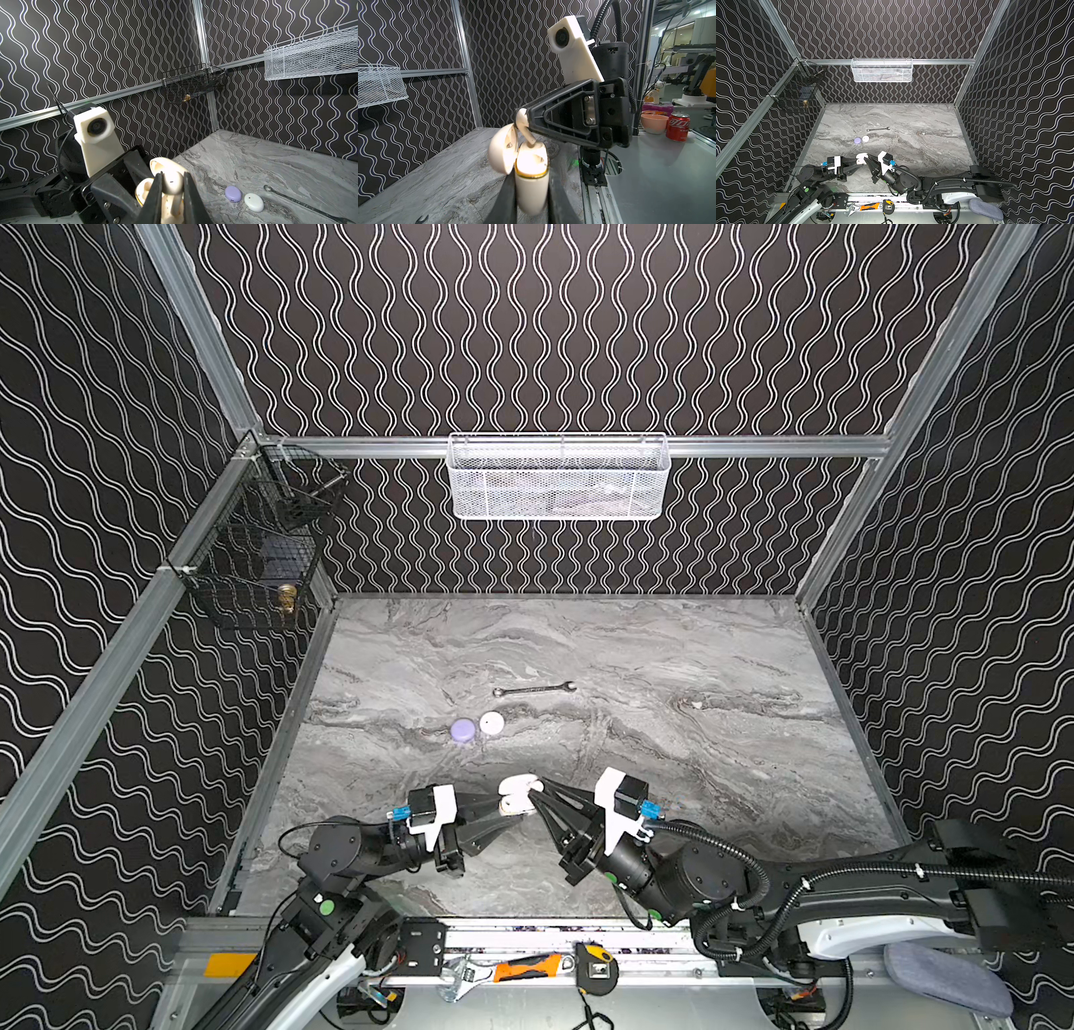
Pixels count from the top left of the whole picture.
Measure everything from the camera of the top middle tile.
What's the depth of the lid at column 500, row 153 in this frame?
7.2 cm.
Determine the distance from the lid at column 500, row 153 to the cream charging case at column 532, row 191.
2.6 cm.
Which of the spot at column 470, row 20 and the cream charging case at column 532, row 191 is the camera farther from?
The spot at column 470, row 20.
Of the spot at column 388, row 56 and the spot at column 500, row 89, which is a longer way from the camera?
The spot at column 500, row 89.
